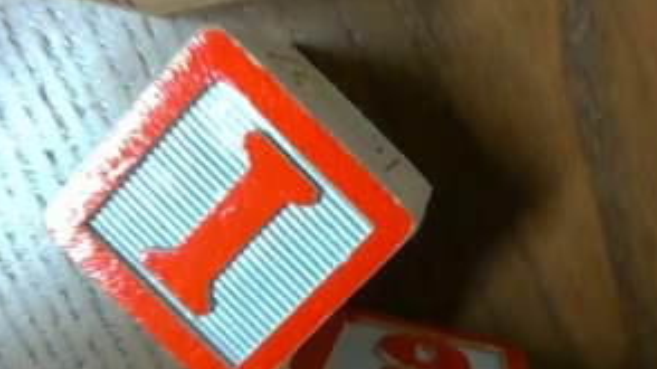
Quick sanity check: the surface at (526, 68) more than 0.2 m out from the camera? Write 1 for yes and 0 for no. 0
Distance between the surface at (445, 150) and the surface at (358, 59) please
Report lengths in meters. Looks like 0.018 m.
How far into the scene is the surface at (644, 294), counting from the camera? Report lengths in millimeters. It's 98 mm away.
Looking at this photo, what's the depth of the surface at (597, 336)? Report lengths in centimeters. It's about 10.0 cm away.
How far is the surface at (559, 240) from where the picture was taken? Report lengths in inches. Estimated at 3.9 in.
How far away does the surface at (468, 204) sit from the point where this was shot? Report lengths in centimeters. I'd estimate 10.2 cm.
